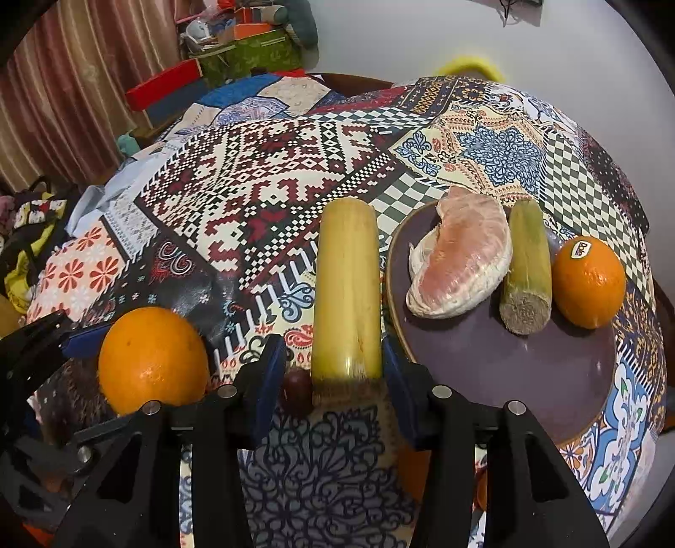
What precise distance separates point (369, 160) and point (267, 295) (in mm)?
153

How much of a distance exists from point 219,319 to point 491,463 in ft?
0.480

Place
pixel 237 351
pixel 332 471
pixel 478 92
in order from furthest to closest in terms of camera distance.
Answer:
1. pixel 478 92
2. pixel 237 351
3. pixel 332 471

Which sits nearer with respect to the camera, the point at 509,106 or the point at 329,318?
the point at 329,318

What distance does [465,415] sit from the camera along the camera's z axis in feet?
0.201

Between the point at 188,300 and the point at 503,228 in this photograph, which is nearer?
the point at 503,228

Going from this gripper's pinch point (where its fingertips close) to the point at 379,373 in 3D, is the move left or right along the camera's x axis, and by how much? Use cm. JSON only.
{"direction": "right", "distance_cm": 2.0}

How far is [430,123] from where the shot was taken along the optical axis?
0.916ft

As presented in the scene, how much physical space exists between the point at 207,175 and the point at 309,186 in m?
0.118

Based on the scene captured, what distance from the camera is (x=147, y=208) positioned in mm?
221

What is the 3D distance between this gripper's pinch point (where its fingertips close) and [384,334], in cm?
3.0

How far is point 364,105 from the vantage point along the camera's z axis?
1.180 ft

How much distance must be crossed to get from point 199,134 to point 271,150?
0.417ft

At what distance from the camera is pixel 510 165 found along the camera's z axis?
0.749 ft

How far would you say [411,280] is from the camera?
0.456ft

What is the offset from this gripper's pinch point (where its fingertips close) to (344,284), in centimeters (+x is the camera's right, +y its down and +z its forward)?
(0.6, -3.5, -1.1)

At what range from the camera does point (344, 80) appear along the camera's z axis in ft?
2.136

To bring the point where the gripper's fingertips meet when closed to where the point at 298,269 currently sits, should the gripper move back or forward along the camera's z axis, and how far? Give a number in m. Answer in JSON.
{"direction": "forward", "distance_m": 0.026}

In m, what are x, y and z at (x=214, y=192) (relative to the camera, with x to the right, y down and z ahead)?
(-0.095, -0.072, 0.192)

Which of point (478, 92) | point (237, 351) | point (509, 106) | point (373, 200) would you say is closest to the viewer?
point (237, 351)

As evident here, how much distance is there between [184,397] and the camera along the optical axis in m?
0.093

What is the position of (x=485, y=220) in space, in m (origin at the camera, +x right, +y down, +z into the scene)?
(0.088, -0.034, 0.125)

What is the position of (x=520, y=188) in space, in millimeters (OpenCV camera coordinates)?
(204, -98, 212)

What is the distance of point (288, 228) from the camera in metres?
0.166

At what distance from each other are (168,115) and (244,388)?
1007mm
